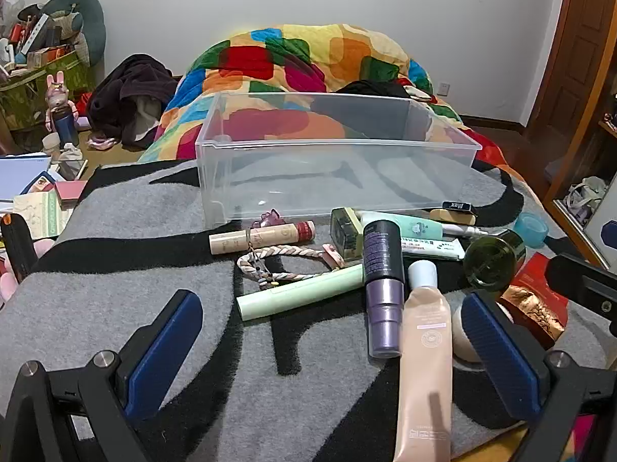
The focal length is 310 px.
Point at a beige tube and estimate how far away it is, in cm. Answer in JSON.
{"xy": [427, 374], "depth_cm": 14.7}
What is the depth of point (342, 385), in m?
0.148
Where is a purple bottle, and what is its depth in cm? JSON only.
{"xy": [384, 278], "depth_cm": 18.2}
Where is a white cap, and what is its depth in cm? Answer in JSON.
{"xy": [421, 271], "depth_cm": 20.5}
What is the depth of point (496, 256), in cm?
20.0
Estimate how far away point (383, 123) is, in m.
0.407
